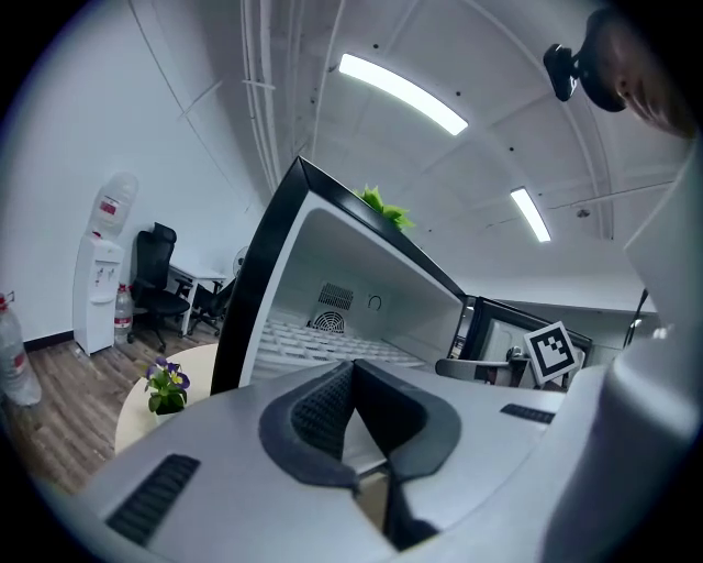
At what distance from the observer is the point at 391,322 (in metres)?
0.46

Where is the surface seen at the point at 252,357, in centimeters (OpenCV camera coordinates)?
(-7.7, 5.9, 10.9)

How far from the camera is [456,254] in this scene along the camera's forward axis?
433.3 cm

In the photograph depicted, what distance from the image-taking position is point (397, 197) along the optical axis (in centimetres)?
356.6

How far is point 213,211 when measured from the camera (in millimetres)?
2106

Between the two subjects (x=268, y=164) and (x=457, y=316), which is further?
(x=268, y=164)

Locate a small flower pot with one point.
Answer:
(166, 388)

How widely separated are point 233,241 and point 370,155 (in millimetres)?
3289

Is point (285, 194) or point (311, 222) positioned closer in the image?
point (285, 194)

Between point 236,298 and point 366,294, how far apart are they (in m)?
0.36

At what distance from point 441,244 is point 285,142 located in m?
4.63

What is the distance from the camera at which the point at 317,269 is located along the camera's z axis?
353mm

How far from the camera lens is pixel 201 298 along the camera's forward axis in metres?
1.82

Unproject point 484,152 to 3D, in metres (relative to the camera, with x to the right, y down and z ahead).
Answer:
(1.940, -1.880, 1.650)

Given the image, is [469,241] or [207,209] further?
[469,241]

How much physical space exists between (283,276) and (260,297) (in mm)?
215

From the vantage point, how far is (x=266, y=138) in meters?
1.77

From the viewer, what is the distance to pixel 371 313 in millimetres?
457
